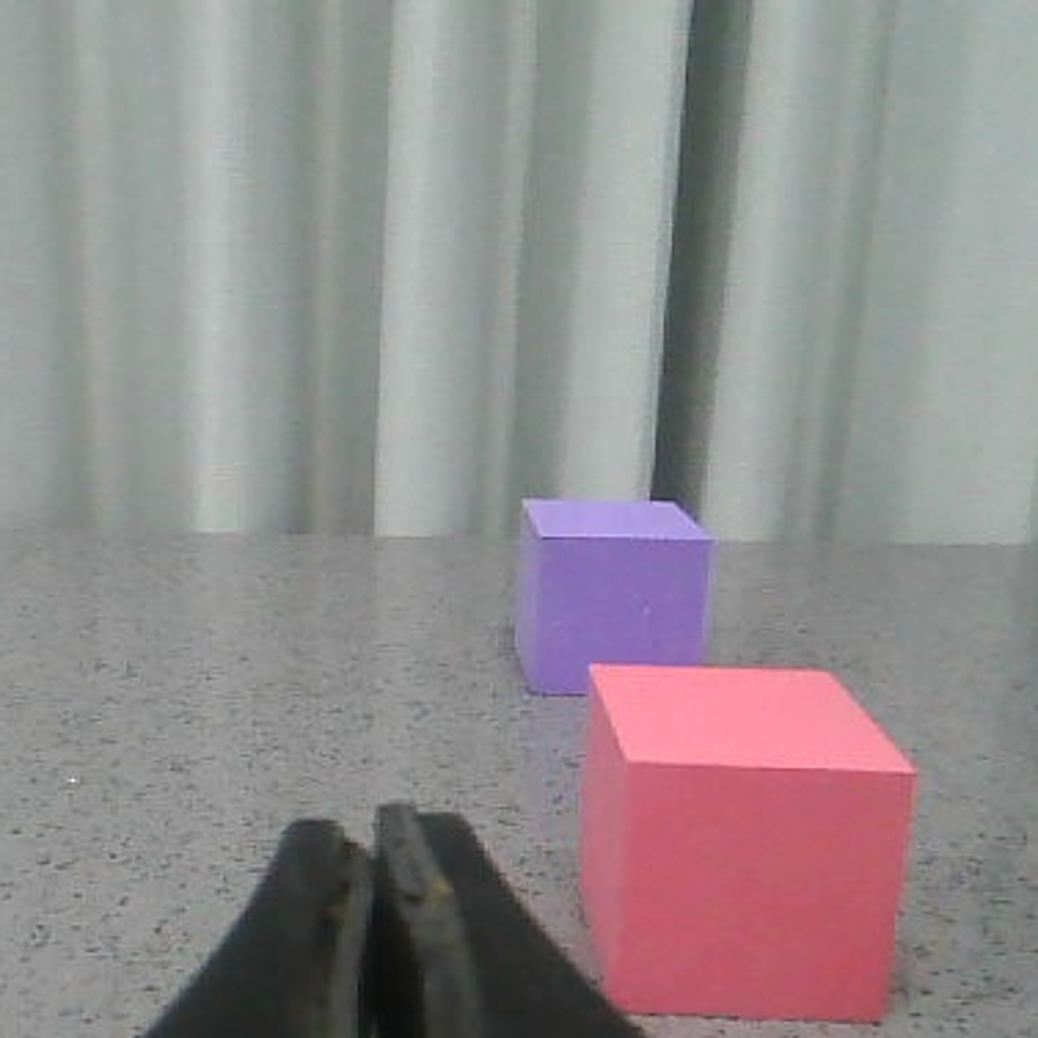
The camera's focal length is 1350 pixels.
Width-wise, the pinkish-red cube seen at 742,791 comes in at 7 cm.
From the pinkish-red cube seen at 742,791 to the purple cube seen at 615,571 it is 20 cm.
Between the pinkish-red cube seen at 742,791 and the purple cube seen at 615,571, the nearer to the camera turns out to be the pinkish-red cube.
